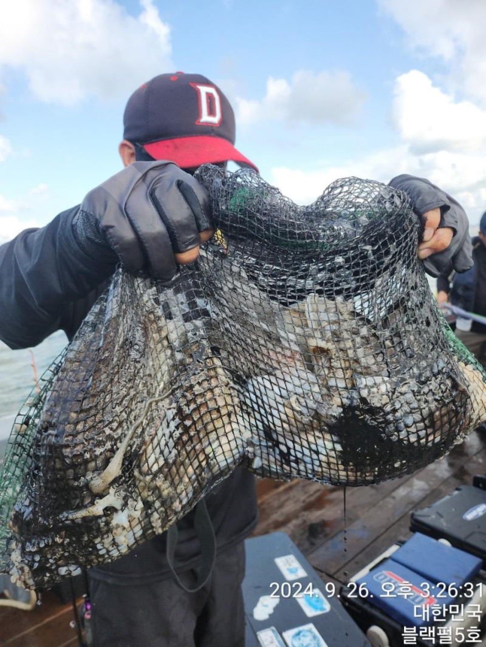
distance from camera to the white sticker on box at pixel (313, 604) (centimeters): 94.5
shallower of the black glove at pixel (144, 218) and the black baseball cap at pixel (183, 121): black glove
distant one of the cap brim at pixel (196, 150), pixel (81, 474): cap brim at pixel (196, 150)
